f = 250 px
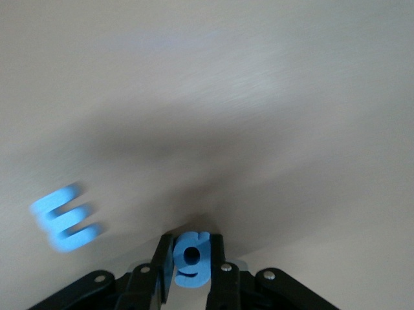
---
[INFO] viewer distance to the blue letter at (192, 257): 6 inches
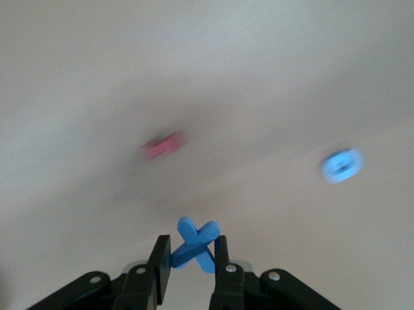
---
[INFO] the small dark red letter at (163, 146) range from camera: 10 inches
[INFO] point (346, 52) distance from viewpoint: 9 inches
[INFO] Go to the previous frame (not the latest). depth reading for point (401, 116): 6 inches
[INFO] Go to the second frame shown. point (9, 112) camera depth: 9 inches
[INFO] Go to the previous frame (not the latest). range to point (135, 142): 6 inches
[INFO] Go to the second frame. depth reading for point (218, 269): 5 inches
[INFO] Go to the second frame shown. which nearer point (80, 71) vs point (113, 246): point (80, 71)
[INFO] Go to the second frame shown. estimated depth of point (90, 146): 10 inches
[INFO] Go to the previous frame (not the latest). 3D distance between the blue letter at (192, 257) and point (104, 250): 2 inches
